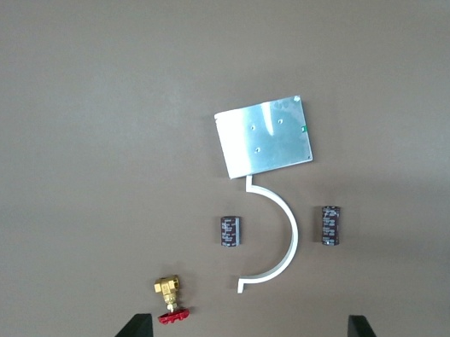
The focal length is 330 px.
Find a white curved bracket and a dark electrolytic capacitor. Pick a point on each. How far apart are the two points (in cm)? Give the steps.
White curved bracket: pixel (252, 188), depth ~ 52.5 cm
Dark electrolytic capacitor: pixel (330, 212), depth ~ 53.0 cm
Difference in the image plane ~ 13.0 cm
Depth difference = 53.0 - 52.5 = 0.5 cm
Distance = sqrt(difference in the image plane**2 + depth difference**2) = sqrt(13.0**2 + 0.5**2) = 13.0 cm
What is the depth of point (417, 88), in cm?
52.5
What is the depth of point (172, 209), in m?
0.55
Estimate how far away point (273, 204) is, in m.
0.55
